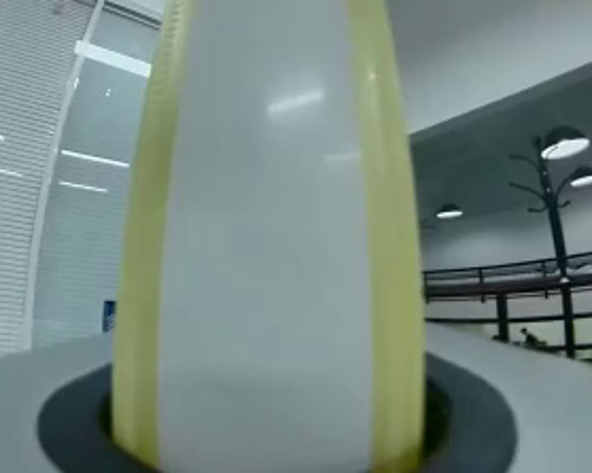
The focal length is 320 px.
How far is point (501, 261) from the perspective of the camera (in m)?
4.793

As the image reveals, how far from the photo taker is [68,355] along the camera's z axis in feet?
0.233

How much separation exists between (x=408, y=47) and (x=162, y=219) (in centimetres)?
295.9

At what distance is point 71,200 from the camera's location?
1.107 meters

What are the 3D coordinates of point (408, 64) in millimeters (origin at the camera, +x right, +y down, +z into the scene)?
(982, -1406, 2364)

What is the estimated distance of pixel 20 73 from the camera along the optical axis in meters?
0.939

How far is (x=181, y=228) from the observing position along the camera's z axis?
0.064 meters

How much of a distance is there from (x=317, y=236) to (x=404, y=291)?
0.072ft

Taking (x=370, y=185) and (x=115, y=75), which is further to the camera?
(x=115, y=75)

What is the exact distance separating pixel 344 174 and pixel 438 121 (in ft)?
8.214

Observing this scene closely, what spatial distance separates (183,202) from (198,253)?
0.011m

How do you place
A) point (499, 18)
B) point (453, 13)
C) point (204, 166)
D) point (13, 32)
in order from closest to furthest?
point (204, 166)
point (13, 32)
point (499, 18)
point (453, 13)

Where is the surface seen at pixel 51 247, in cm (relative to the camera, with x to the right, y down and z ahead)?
(-92.3, 8.5, 105.5)

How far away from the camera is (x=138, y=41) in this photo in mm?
1293

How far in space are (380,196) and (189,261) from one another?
42 mm

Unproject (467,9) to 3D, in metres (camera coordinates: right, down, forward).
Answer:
(1.376, -1.659, 1.893)

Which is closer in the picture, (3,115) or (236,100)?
(236,100)

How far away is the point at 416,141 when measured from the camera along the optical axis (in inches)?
97.68

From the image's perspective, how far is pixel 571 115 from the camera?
2.344 m

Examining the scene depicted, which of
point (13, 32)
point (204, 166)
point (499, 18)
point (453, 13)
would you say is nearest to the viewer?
point (204, 166)

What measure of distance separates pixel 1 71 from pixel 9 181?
1.571 ft

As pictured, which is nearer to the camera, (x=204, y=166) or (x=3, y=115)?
(x=204, y=166)

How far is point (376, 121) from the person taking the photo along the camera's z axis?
68 millimetres
